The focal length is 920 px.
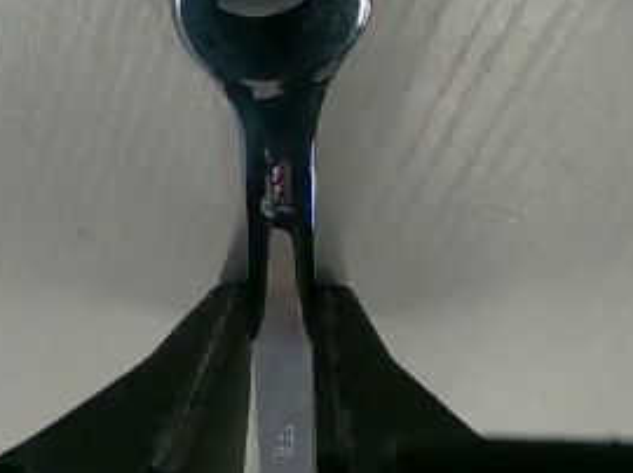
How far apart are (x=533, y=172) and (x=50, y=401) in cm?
9.1

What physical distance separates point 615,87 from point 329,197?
0.140 ft

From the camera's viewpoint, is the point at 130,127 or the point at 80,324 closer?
the point at 130,127

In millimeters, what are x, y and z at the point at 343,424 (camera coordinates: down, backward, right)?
(18, -89, 3)

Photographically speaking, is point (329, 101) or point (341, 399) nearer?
point (341, 399)

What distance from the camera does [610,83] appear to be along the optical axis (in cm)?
12.3

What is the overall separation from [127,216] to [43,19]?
0.108 feet

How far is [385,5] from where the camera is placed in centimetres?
11.4

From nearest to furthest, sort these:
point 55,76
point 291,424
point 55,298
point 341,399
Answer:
point 341,399 < point 55,76 < point 55,298 < point 291,424

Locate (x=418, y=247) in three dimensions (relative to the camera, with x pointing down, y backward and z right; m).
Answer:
(0.002, -0.141, 0.016)

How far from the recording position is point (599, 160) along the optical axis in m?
0.13

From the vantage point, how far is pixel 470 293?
0.15 metres

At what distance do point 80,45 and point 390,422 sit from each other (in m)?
0.06

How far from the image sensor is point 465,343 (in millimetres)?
156

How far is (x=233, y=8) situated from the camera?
11.3cm

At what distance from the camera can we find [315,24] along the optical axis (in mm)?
114

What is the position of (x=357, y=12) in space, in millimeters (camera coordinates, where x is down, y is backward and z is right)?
(-28, -112, 5)

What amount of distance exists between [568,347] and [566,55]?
0.06m

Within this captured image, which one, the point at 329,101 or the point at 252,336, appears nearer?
the point at 329,101

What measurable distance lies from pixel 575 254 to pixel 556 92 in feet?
0.10

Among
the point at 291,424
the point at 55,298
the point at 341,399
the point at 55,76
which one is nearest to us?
the point at 341,399

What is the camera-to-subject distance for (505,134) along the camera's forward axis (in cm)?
12.8

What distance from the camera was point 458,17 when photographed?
0.380ft
